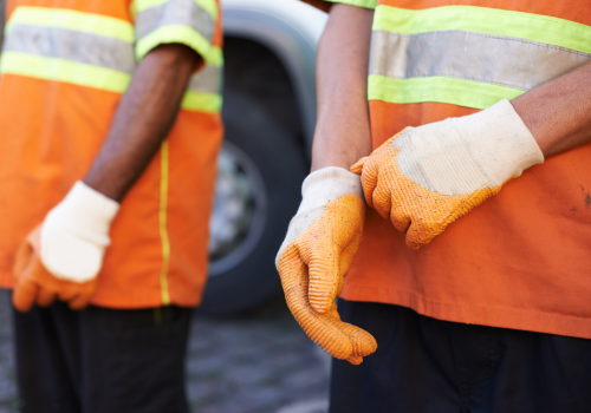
> What's the grasp width for the white knit glove at x=446, y=169?
A. 0.108 meters
B. 0.183 meters
C. 0.038 meters
D. 0.064 meters
A.
> Quick check: how far is the white knit glove at x=446, y=169 from the orange rubber-coated glove at x=325, y=260?
A. 0.168 meters
B. 0.611 meters
C. 0.320 meters
D. 0.088 meters
A.
